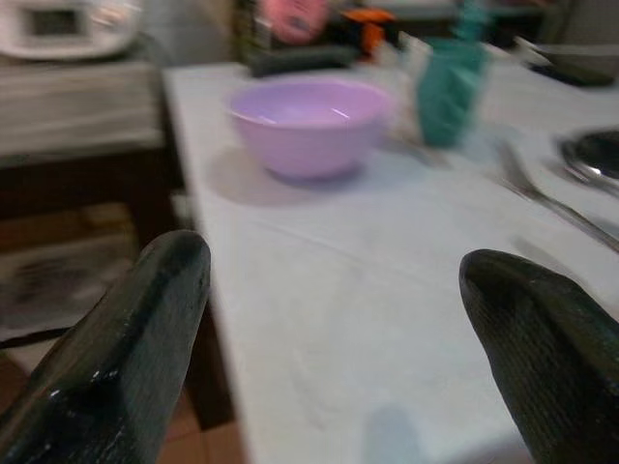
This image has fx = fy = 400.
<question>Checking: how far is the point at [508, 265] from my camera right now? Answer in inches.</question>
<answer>~3.3 inches</answer>
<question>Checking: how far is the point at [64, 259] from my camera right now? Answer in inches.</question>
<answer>~36.8 inches</answer>
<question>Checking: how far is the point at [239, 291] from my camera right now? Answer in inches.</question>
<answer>~9.5 inches</answer>
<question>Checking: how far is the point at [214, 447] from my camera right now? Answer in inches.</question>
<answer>~33.0 inches</answer>
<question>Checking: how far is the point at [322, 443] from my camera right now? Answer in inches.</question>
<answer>~6.6 inches</answer>
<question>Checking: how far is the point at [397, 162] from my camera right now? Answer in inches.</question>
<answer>~15.2 inches</answer>
